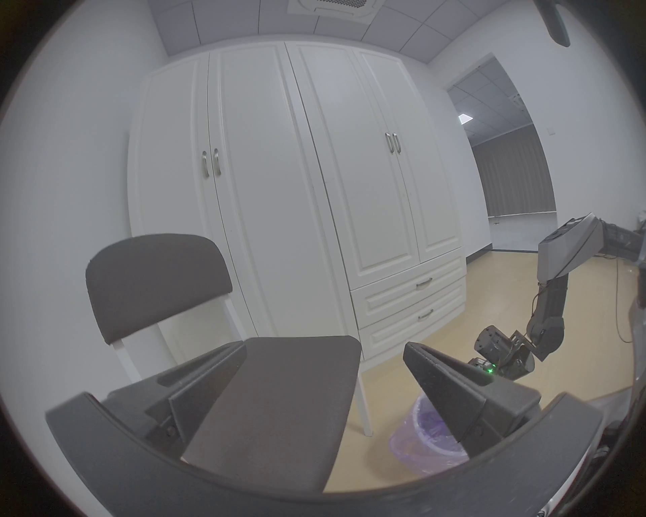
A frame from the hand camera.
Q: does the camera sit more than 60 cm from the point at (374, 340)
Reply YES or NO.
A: YES
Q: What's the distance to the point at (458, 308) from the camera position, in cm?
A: 91.2 cm
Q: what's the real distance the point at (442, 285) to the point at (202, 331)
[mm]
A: 1160 mm
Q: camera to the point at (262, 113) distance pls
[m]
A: 0.554 m
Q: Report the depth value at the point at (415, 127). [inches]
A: 29.3 in
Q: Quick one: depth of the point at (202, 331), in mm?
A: 559 mm
